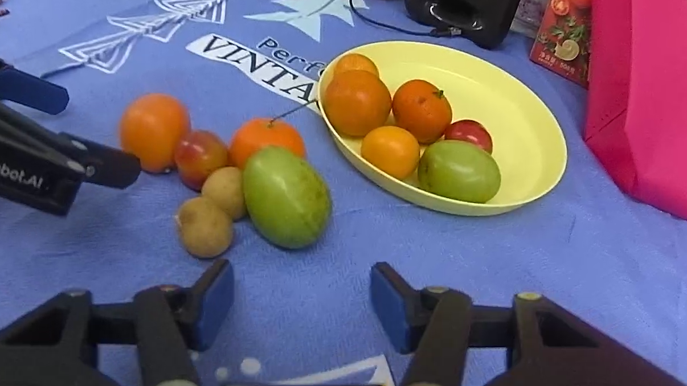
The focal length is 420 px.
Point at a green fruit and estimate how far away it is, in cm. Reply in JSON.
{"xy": [287, 198], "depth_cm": 18.0}
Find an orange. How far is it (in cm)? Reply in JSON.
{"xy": [391, 149], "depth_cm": 22.9}
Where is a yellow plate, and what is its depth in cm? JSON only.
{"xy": [530, 149], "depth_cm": 27.9}
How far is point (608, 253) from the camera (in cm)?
21.1
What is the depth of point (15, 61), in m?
0.296
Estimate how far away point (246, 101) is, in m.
0.288
